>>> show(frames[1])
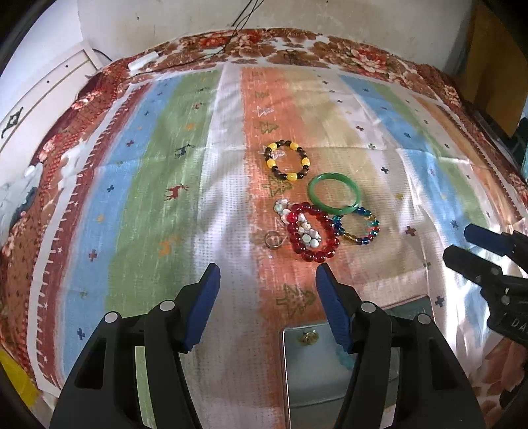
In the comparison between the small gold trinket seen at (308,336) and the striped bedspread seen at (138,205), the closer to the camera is the small gold trinket.
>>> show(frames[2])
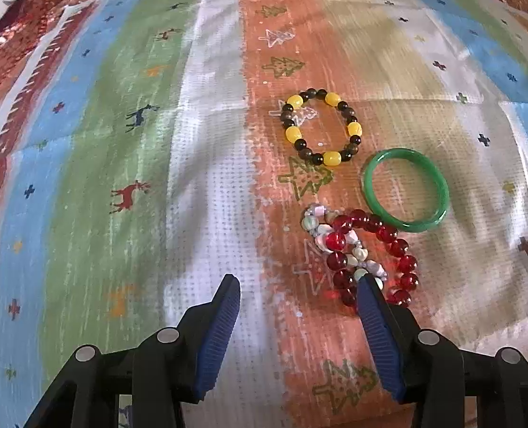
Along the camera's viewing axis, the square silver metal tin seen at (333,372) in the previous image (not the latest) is 155 mm out.
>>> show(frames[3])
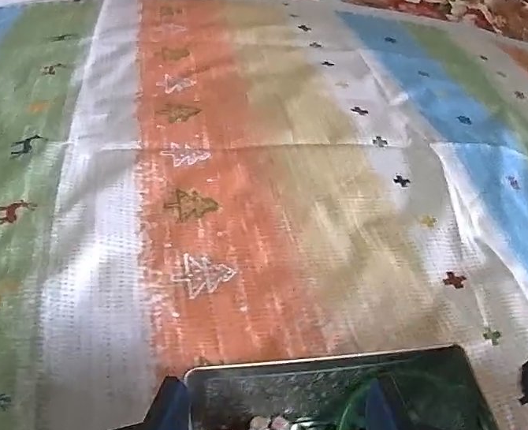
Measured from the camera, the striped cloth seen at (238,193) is 392 mm away.
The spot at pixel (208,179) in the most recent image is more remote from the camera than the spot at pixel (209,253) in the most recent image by 61 mm.
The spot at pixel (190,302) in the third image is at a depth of 306 mm.
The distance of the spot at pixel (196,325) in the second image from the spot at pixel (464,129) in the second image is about 290 mm.
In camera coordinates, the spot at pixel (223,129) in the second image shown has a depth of 240 mm.
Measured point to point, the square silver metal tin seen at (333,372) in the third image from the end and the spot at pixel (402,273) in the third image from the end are 147 mm apart.
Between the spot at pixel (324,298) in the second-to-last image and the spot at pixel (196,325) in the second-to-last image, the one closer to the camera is the spot at pixel (196,325) in the second-to-last image.
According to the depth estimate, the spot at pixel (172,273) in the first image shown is 202 mm from the camera.
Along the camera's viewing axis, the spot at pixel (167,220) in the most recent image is 355 mm out.
